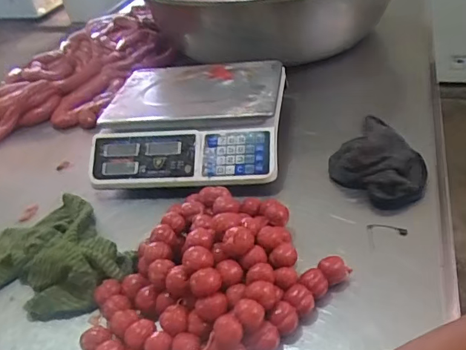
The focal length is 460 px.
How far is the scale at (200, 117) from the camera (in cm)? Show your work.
Edge pixels: (95, 134), (279, 127)
True span ≈ 35.5 cm
Span in pixels = √((279 − 95)² + (134 − 127)²) = 184 px
Distance = focal length × true span ÷ span in pixels = 460 × 35.5 ÷ 184 = 88.8 cm
